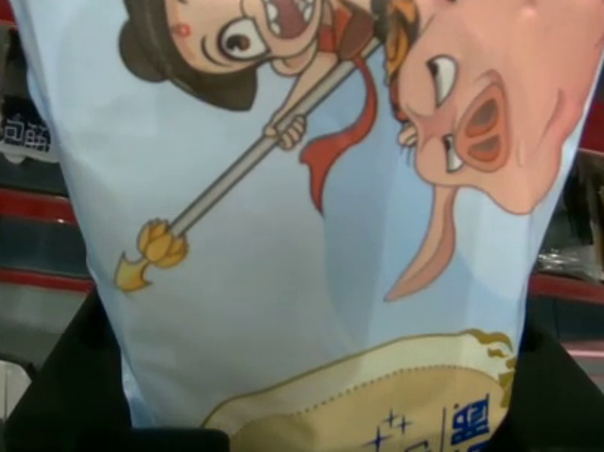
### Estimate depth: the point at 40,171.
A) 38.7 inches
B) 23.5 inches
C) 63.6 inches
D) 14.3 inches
B) 23.5 inches

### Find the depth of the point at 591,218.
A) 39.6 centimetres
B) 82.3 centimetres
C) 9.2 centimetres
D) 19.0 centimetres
B) 82.3 centimetres

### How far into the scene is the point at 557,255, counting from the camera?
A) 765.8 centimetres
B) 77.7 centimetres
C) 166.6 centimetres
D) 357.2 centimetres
B) 77.7 centimetres

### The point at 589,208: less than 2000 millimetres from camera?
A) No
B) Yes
B) Yes

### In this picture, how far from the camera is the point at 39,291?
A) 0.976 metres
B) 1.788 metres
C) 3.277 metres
A) 0.976 metres

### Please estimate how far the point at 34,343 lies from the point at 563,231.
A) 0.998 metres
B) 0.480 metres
A) 0.998 metres

